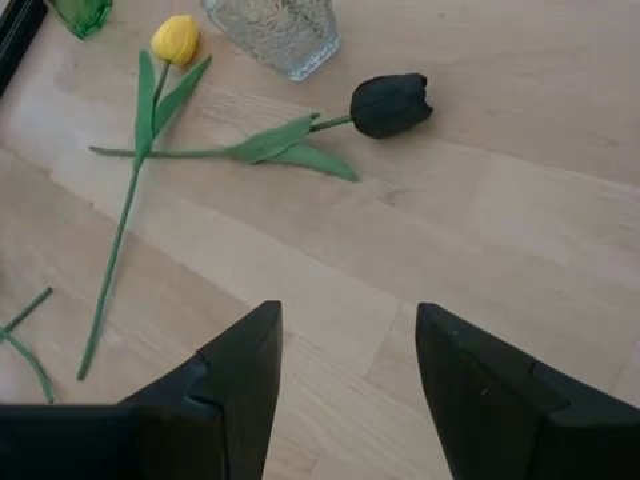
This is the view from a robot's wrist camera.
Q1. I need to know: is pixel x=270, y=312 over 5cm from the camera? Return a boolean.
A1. True

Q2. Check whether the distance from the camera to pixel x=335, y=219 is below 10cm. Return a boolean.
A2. False

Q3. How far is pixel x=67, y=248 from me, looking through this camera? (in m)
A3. 0.392m.

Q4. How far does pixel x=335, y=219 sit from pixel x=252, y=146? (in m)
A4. 0.088m.

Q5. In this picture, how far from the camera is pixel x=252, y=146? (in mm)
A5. 306mm.

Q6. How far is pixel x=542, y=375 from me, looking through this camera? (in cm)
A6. 6.9cm.

